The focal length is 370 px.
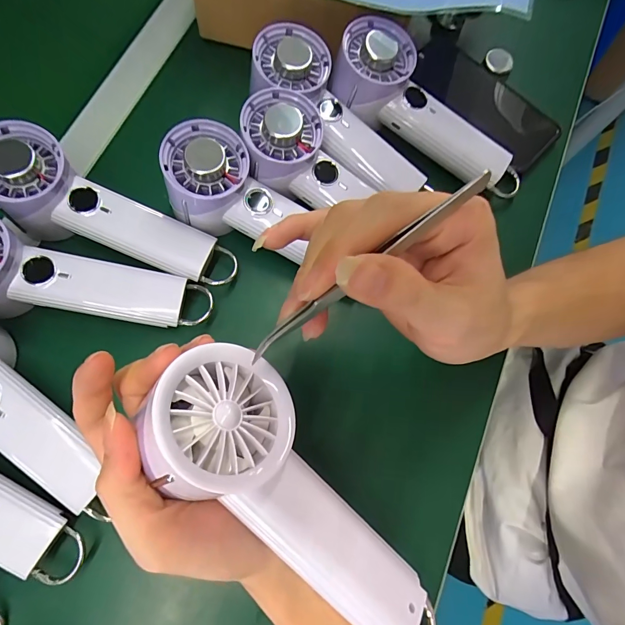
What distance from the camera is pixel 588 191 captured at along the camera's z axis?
144.6 cm

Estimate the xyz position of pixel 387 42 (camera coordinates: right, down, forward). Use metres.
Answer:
(0.062, -0.226, 0.338)

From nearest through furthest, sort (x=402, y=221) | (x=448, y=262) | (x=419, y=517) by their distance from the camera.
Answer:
(x=402, y=221) → (x=448, y=262) → (x=419, y=517)

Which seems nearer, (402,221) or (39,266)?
(402,221)

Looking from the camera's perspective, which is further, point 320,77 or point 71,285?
point 320,77

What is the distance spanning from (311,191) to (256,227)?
2.11 inches

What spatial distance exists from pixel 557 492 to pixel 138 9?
58.9cm

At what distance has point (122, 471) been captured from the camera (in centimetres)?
14.1

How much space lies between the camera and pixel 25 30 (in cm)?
42.2

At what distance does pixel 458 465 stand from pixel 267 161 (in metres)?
0.274

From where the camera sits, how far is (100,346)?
11.00 inches

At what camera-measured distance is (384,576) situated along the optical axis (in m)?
0.170

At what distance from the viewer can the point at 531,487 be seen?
340 mm

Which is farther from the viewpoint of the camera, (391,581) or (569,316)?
(569,316)

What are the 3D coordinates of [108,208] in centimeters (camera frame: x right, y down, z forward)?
(-15.4, -7.7, 27.6)

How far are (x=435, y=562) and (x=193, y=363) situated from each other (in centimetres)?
23.7

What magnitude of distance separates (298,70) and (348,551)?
33.4 cm

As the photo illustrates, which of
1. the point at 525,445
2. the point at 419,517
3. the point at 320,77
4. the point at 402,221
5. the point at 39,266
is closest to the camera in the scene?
the point at 402,221

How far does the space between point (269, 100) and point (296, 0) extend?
0.108 metres

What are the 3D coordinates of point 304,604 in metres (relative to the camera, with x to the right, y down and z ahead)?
(-0.005, 0.151, 0.177)

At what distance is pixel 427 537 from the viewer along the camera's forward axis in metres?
0.268

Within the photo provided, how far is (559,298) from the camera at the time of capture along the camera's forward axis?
245 mm

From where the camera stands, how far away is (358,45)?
1.090 ft
